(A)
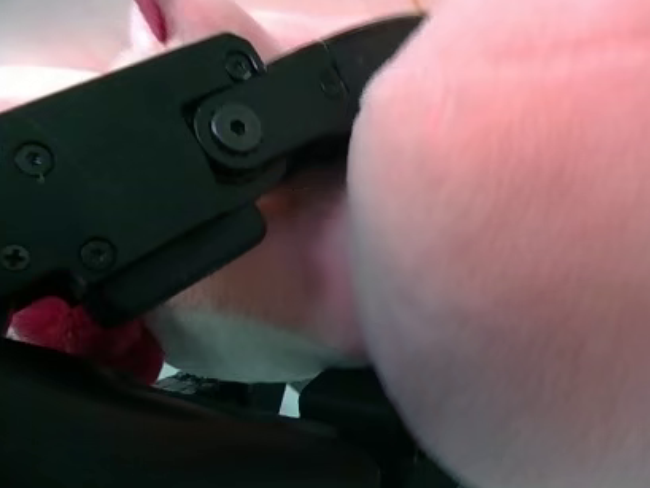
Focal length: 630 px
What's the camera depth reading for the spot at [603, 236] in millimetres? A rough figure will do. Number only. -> 71
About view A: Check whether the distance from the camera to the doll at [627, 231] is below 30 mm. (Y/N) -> N
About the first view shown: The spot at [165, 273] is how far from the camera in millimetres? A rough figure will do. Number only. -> 78
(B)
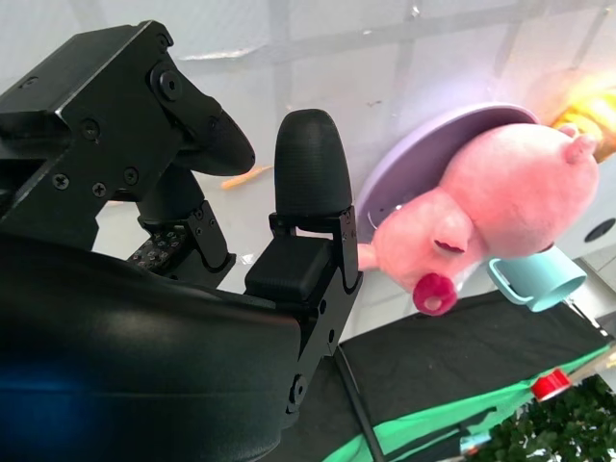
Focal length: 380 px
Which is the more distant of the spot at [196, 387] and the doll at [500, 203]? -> doll at [500, 203]
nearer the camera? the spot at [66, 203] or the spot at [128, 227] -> spot at [66, 203]
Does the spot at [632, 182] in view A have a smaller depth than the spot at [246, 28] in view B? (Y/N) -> Y
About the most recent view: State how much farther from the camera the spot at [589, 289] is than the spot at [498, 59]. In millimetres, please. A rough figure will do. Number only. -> 1437
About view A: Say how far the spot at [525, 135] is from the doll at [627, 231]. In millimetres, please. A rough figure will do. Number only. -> 17
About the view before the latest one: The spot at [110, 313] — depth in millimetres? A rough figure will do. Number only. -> 75
